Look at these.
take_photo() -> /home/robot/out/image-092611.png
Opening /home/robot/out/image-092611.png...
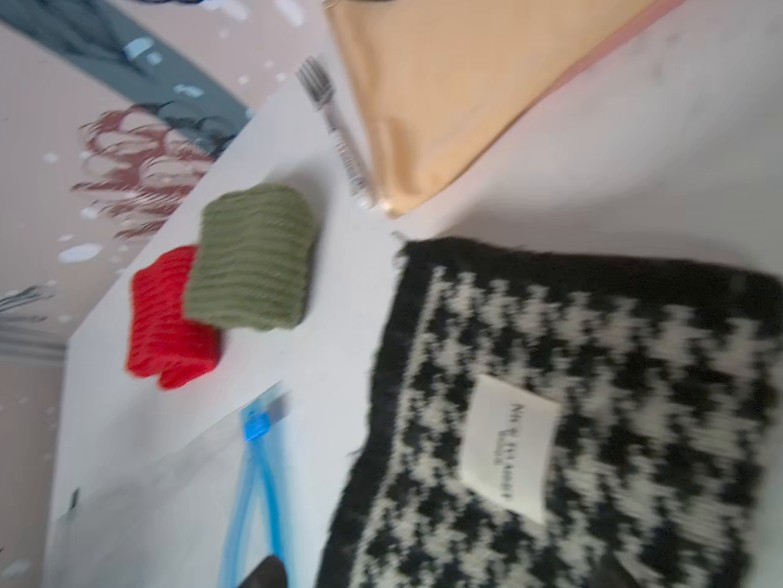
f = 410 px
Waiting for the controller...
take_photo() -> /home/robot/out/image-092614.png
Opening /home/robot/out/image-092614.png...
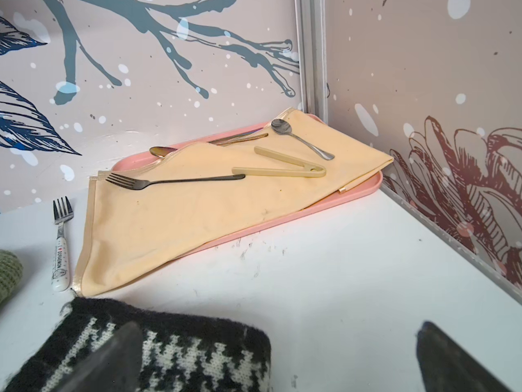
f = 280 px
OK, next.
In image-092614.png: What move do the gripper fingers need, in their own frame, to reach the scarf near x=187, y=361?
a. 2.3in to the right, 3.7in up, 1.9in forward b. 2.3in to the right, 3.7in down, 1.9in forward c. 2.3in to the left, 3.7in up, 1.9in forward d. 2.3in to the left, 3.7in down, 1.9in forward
d

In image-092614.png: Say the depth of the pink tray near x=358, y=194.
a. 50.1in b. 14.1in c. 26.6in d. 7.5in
b

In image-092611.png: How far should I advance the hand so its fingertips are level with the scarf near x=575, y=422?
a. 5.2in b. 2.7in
b

